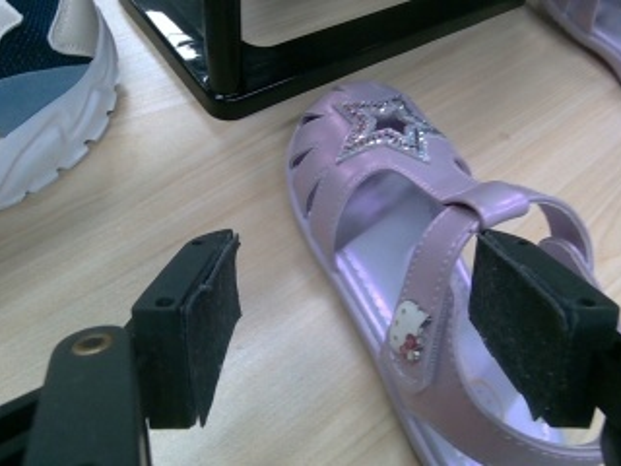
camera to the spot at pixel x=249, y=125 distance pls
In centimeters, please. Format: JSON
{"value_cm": 21.7}
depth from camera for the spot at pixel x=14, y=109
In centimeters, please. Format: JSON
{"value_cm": 15.7}
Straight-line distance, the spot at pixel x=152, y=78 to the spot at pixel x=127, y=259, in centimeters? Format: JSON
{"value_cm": 10.7}
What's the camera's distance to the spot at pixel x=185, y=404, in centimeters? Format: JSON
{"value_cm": 7.1}
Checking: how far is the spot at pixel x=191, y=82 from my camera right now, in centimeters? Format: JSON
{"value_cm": 21.6}
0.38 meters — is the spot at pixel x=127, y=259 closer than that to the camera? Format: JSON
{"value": true}
